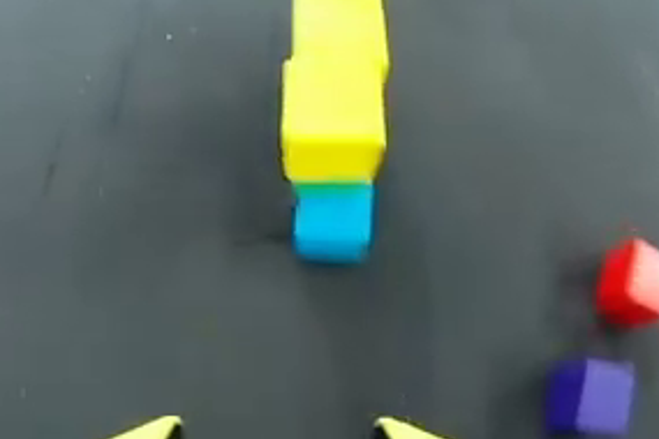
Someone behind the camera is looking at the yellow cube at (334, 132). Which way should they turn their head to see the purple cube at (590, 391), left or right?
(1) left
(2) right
(2)
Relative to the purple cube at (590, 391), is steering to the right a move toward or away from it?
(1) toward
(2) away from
(1)
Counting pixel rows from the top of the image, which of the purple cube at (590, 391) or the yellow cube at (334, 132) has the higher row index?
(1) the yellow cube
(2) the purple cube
(2)
